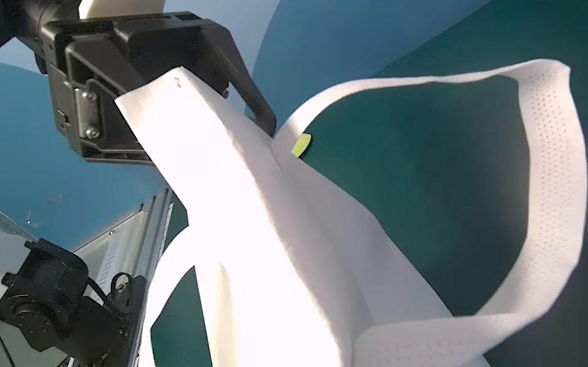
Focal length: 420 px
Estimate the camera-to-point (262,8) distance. 68.5 cm
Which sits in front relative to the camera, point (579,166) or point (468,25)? point (579,166)
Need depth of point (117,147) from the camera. 25.3 cm
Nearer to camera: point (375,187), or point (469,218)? point (469,218)
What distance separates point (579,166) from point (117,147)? 23.4 cm
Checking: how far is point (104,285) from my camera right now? 69.3 cm
